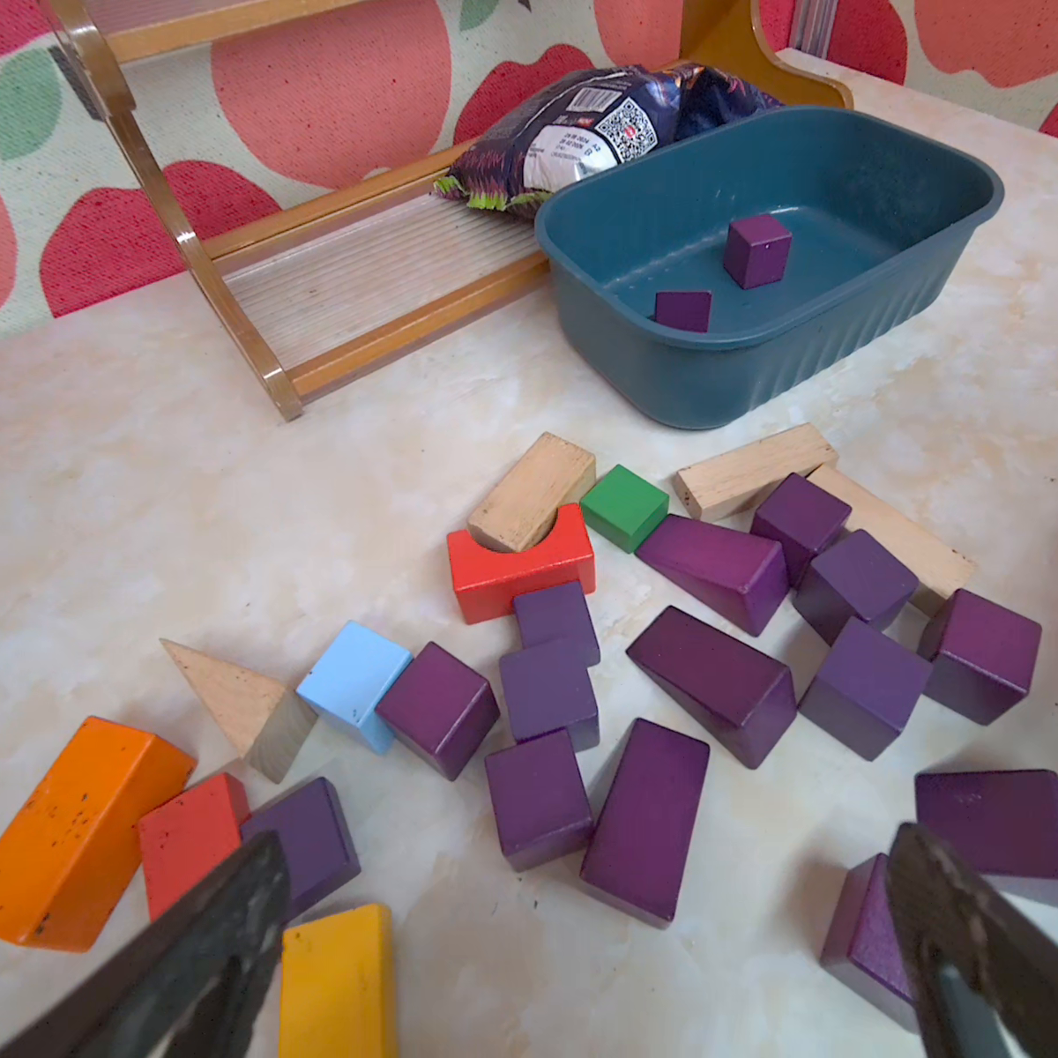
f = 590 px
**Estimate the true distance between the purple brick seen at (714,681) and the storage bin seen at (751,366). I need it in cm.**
13.9 centimeters

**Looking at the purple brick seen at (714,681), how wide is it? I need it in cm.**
3.2 centimeters

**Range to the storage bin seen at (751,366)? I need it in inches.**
10.9 inches

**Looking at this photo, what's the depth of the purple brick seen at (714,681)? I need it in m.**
0.217 meters

